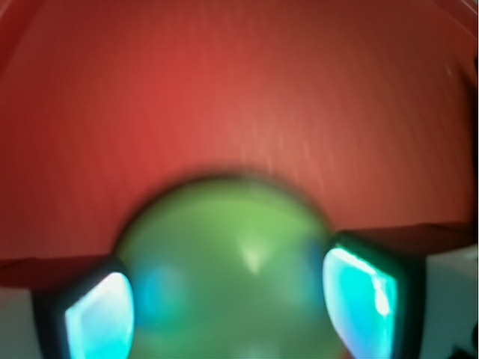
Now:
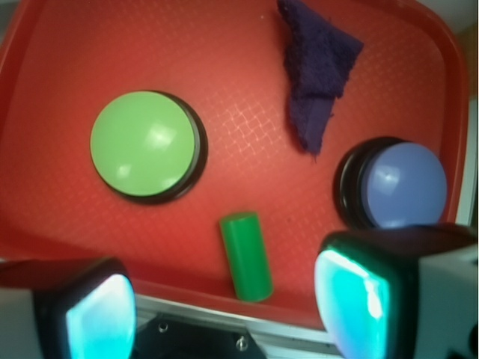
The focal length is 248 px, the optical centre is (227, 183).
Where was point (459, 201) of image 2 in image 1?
out of view
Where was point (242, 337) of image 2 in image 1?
out of view
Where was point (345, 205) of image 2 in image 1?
out of view
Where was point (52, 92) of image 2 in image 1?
[39, 99]
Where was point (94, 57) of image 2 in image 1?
[129, 44]
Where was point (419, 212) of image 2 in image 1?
out of view
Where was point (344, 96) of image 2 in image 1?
out of view
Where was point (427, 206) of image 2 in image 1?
out of view
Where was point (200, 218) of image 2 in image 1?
out of view
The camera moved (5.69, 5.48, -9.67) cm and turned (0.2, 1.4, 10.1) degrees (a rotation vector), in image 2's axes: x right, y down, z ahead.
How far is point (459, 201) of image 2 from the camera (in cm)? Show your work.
Match in image 1: out of view, so can't triangulate
Estimated depth ~ 21.0 cm
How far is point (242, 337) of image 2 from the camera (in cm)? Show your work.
Match in image 1: out of view, so can't triangulate
Estimated depth ~ 18.0 cm
